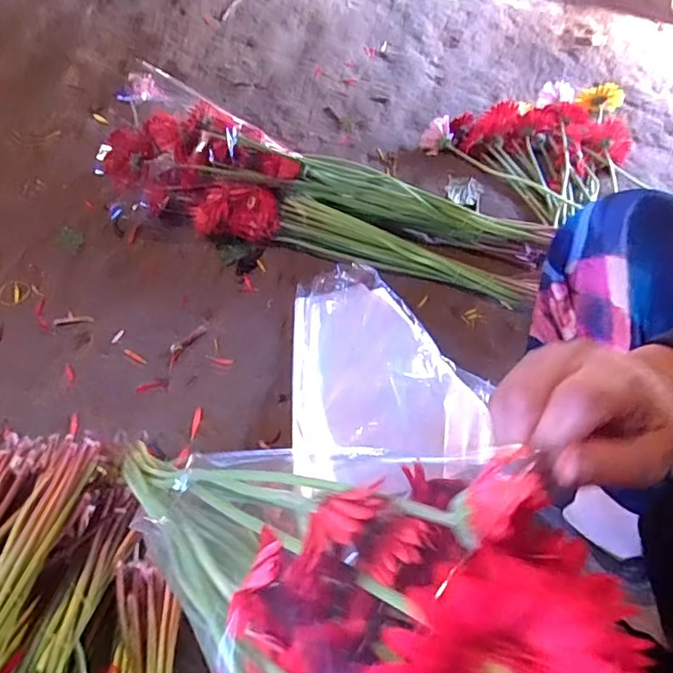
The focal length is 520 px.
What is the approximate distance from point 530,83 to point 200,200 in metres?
0.873

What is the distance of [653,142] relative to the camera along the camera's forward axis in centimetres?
114.3

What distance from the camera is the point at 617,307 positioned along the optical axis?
0.400 m

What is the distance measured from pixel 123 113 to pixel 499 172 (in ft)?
2.523

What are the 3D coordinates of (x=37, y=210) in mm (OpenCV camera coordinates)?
(-518, -217, 892)

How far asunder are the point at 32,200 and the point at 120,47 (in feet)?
1.667

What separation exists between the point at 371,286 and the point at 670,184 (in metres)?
0.722

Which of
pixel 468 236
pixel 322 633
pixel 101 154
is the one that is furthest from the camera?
pixel 468 236

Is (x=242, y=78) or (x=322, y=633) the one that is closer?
(x=322, y=633)

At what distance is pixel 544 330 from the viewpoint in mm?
519

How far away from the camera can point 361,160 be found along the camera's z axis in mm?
1037

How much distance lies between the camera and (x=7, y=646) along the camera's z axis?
1.502ft

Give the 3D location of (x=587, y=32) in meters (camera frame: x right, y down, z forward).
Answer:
(0.692, -0.840, 1.434)

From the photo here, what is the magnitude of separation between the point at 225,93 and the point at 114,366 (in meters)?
0.666

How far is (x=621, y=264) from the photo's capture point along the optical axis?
1.299 feet

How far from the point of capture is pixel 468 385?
0.748 meters

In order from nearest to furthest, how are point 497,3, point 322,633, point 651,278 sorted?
point 322,633
point 651,278
point 497,3

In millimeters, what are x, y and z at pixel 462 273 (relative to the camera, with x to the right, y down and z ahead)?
(203, -102, 842)

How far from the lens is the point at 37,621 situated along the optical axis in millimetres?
476

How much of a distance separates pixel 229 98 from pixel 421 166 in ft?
1.422

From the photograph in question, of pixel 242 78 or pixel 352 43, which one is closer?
pixel 242 78

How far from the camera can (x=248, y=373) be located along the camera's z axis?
2.467ft

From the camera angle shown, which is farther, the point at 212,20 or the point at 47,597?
the point at 212,20
